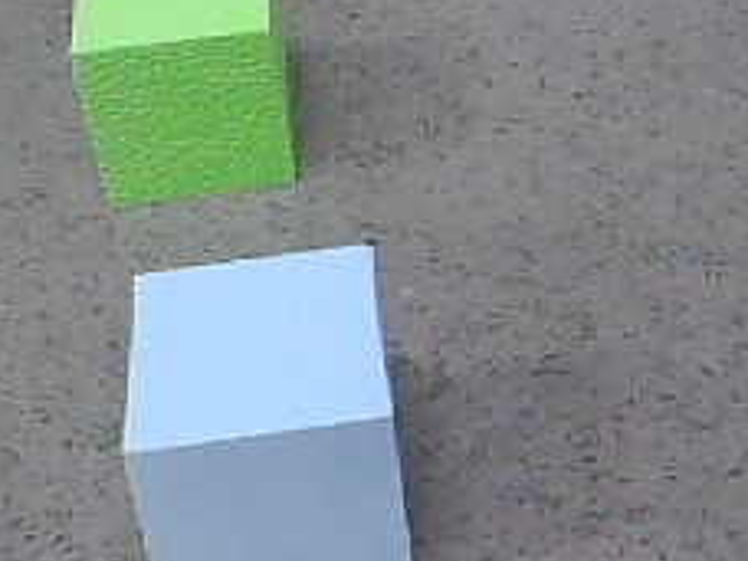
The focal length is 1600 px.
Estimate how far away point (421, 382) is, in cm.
44.9
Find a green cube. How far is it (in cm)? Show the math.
Position in the image: (175, 41)
Edges: (78, 81), (283, 57)
Apparent size = sqrt((283 - 78)^2 + (81 - 57)^2) = 206 px
True size: about 6.2 cm
Depth = focal length * true size / apparent size = 1600 * 6.2 / 206 = 48.2 cm
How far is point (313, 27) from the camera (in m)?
0.599
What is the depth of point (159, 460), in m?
0.353
